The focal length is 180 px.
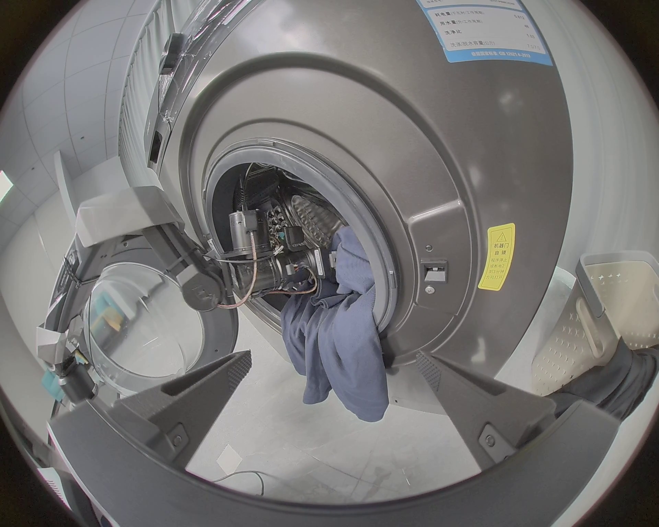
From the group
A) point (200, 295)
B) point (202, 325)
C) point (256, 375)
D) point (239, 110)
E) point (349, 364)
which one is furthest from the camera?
point (256, 375)

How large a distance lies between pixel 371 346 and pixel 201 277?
0.243 metres

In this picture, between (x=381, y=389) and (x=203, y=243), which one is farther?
(x=203, y=243)

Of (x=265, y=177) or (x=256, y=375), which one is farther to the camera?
(x=256, y=375)

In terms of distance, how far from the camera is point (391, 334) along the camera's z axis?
0.701 ft

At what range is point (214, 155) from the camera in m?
0.180

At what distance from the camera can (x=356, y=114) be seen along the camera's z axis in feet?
0.304

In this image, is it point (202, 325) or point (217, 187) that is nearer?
point (217, 187)

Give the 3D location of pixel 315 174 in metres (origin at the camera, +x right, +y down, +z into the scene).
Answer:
(-0.011, -0.070, 0.131)

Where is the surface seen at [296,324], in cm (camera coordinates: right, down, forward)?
(-6.6, 12.1, 34.1)

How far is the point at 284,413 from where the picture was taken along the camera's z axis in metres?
0.463

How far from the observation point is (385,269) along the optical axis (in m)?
0.155

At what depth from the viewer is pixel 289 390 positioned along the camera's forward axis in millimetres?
534

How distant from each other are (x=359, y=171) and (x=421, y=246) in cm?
7.5

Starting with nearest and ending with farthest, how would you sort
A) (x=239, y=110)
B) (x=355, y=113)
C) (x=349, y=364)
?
(x=355, y=113) < (x=239, y=110) < (x=349, y=364)

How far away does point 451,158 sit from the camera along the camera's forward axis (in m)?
0.081

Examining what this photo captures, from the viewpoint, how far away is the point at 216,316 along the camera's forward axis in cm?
35.0

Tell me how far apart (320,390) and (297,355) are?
0.084 meters

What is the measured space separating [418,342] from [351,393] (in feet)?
0.465

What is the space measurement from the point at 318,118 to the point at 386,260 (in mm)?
124

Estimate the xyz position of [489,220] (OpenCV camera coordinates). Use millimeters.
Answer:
(101, -27, 87)

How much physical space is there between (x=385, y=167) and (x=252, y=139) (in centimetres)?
12.4

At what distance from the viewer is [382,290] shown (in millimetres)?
172
